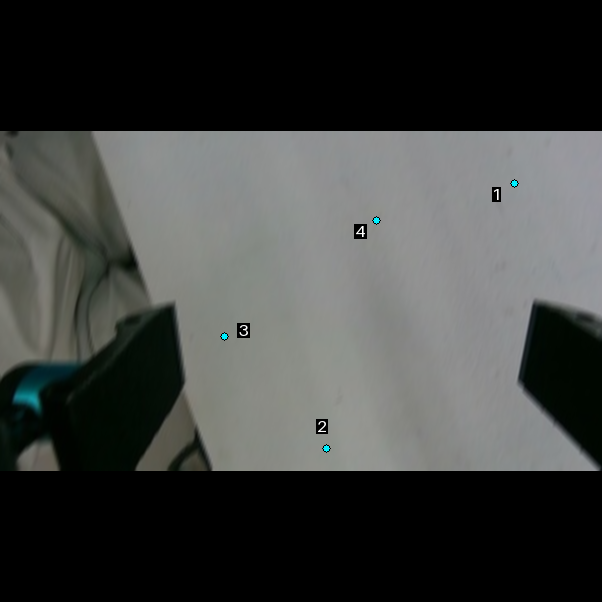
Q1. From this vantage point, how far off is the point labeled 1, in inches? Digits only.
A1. 8.5

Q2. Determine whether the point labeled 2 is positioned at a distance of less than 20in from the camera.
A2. Yep

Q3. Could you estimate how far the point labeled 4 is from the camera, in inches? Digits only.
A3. 9.1

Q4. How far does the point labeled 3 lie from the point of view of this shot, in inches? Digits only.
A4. 9.8

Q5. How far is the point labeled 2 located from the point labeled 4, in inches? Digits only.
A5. 6.0

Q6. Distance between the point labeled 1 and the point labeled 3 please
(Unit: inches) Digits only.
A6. 8.2

